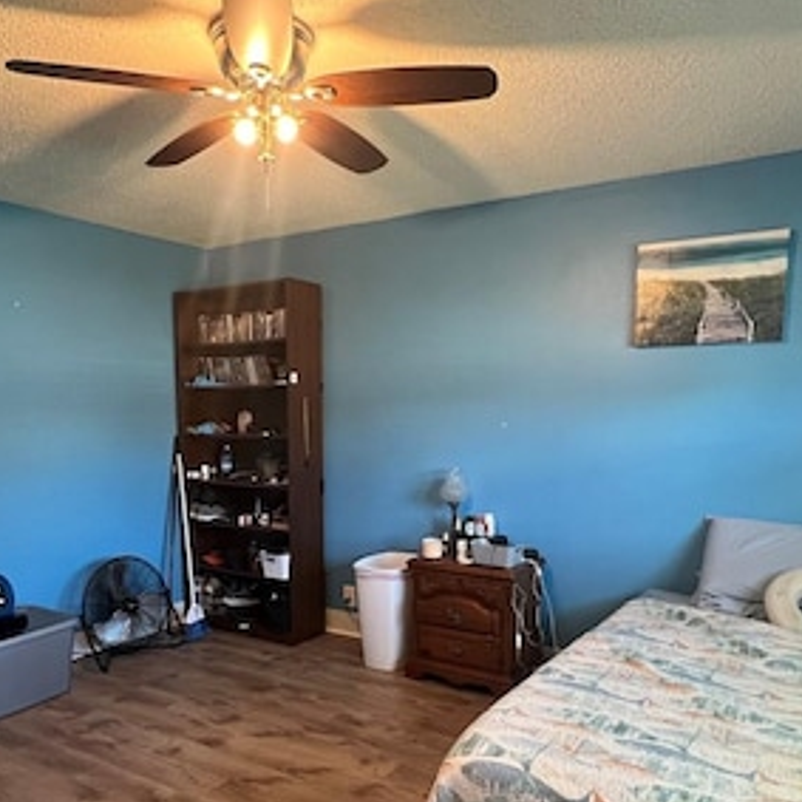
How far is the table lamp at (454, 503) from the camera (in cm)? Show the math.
Endpoints: (448, 469), (461, 537)
Real size ~ 35.7 cm
Size in the image = sqrt((461 - 448)**2 + (537 - 469)**2) = 69 px
Focal length ~ 680 px
Depth = focal length * real size / size in the image = 680 * 35.7 / 69 = 351.8 cm
